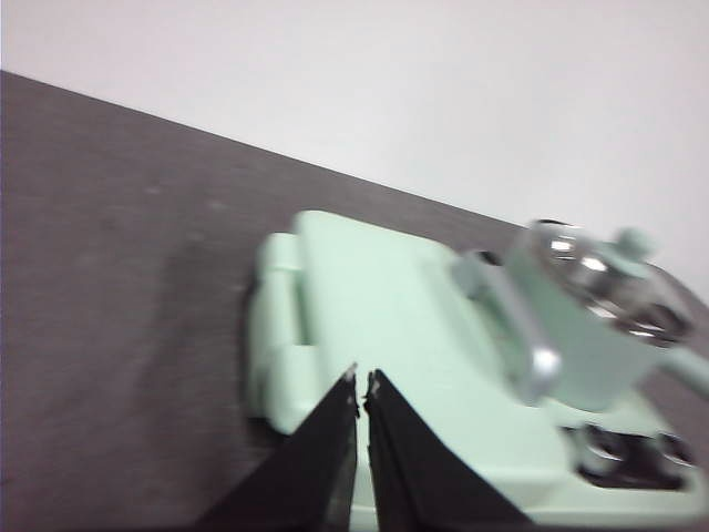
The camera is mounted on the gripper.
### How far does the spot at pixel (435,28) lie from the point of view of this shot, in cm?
About 67.4 cm.

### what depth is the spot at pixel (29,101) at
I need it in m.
About 0.562 m.

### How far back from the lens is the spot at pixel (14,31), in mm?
About 568 mm.

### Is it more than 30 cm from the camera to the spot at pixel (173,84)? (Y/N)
Y.

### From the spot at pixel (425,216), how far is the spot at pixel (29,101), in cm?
About 52.4 cm.

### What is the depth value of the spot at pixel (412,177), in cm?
About 81.1 cm.

